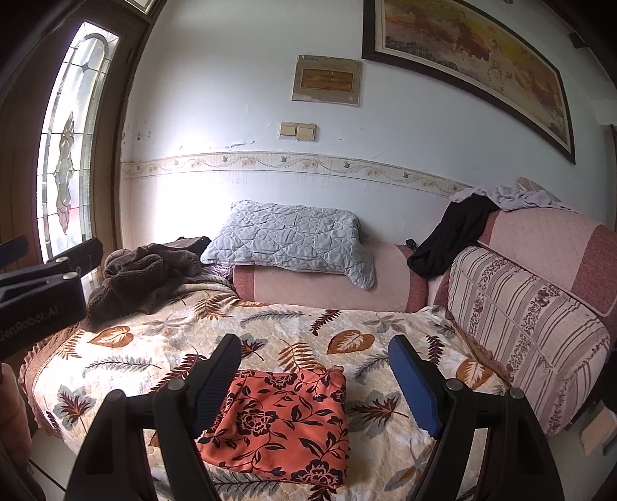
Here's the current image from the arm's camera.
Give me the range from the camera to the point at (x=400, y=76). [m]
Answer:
That's 0.856 m.
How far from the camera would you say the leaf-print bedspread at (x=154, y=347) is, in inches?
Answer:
That's 20.2 in.
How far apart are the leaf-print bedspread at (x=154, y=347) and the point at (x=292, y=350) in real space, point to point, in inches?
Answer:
Around 15.4 in, point to point.
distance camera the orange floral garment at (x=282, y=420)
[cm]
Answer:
35.3 cm or so.
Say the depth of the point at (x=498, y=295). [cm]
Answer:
That's 57.0 cm.
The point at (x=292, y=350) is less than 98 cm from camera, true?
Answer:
Yes
